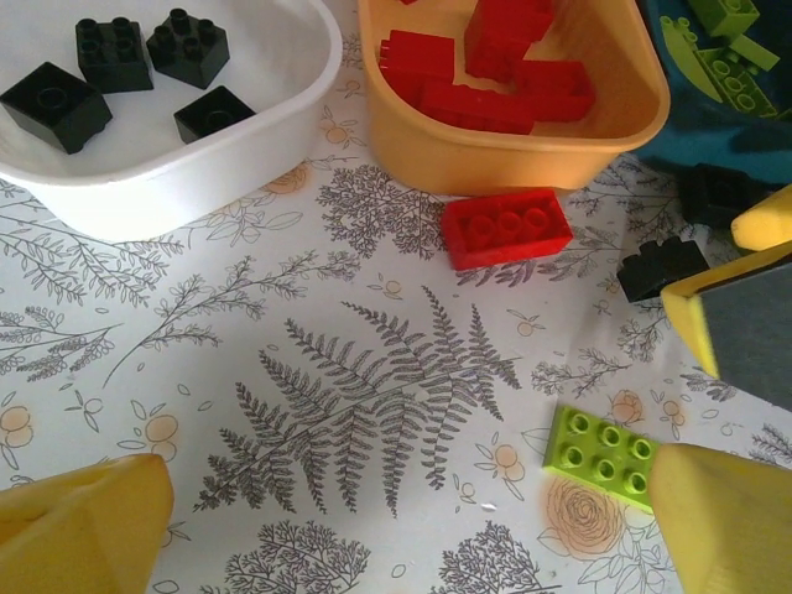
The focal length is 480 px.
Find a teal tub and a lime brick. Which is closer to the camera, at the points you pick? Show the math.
Teal tub: pixel (693, 124), depth ~ 27.0 cm
Lime brick: pixel (603, 454), depth ~ 22.6 cm
Depths: 22.6 < 27.0
Closer to the camera: lime brick
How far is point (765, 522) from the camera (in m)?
0.065
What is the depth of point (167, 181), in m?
0.193
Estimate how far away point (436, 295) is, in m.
0.255
